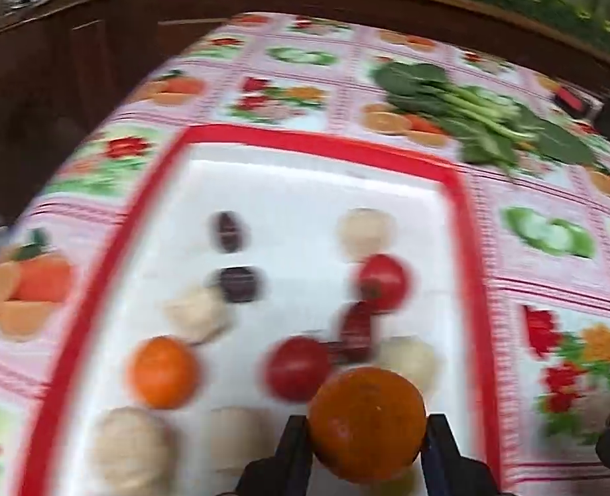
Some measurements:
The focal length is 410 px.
Prompt: How far off is the spot at (362, 267) from whoever took this picture, in metres? Round it.
Response: 0.21

Prompt: How far off is the spot at (311, 283) from whoever took this picture, in metres? Round it.
Response: 0.23

Prompt: How far off is the spot at (424, 188) from whoever took this picture, in metres? Round it.
Response: 0.29

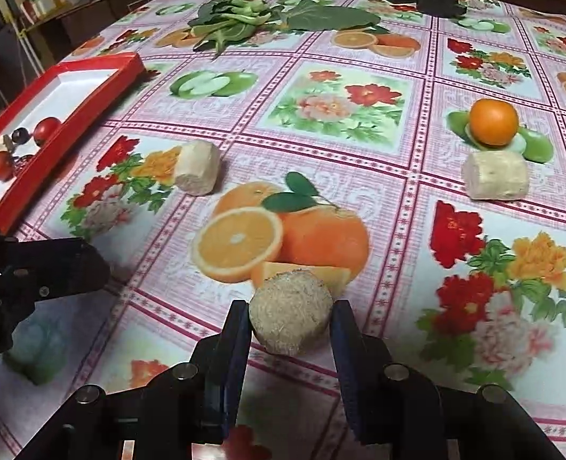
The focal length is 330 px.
Prompt: How far off is the spot at (185, 375) from whoever took this picture, in metres? Round it.
Response: 0.07

Prompt: How far off is the spot at (361, 238) from whoever took this picture, in metres? Round it.
Response: 0.16

Prompt: How far off is the spot at (264, 264) from whoever took this picture, in metres? Round it.
Response: 0.16

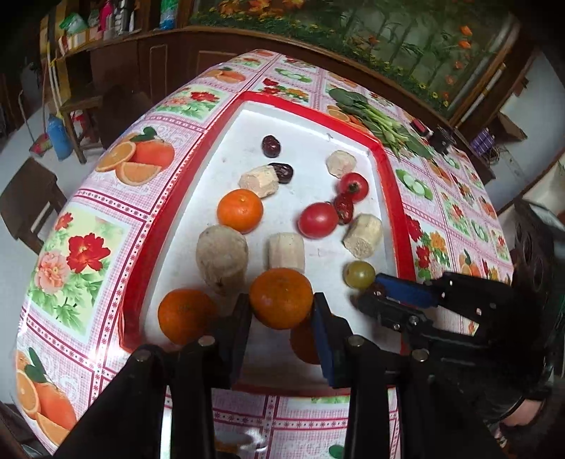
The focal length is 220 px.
Prompt: How far off is the spot at (341, 294) from whoever took this picture, in metres? Round it.
Response: 0.17

Prompt: How far off is the spot at (412, 289) from whoever took this picture, in metres? Round it.
Response: 0.14

Prompt: How far off is the spot at (335, 422) from whoever took this picture, in metres? Round it.
Response: 0.12

